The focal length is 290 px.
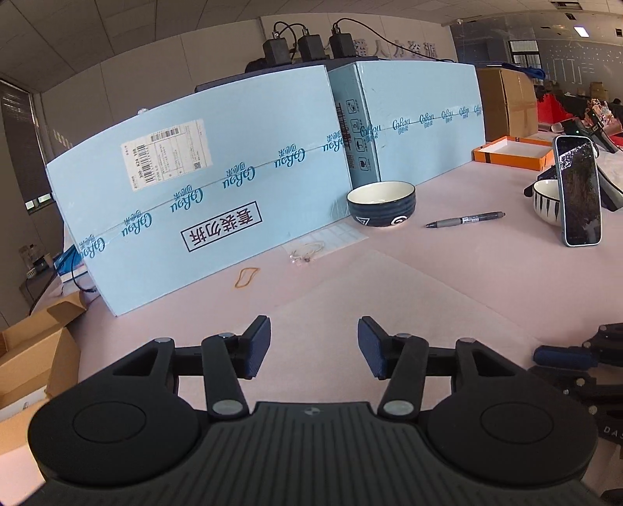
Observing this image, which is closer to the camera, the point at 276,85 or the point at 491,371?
the point at 491,371

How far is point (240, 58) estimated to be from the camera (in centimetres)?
346.1

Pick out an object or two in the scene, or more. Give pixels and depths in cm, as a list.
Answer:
- bag (370, 288): 33.2 cm
- pink table (487, 280): 28.4 cm
- boxes (218, 183): 41.9 cm

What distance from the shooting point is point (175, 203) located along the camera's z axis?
398mm

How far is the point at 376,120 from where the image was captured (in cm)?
50.0

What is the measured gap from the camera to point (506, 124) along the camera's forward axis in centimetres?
79.6

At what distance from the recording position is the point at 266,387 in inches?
9.36

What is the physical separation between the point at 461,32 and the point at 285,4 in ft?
14.113

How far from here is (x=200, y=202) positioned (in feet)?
1.365

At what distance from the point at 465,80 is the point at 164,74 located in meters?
3.990

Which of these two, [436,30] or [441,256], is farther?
[436,30]

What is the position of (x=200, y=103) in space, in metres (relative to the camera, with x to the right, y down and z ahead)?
(-0.162, -0.218, 0.361)

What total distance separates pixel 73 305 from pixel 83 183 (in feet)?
0.871

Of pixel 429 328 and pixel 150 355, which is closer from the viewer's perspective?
pixel 150 355

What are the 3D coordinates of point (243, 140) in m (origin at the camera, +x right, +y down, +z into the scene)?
(-0.104, -0.171, 0.411)

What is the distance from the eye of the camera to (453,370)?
88 mm

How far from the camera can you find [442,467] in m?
0.040

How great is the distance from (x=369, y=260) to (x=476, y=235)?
0.164 metres
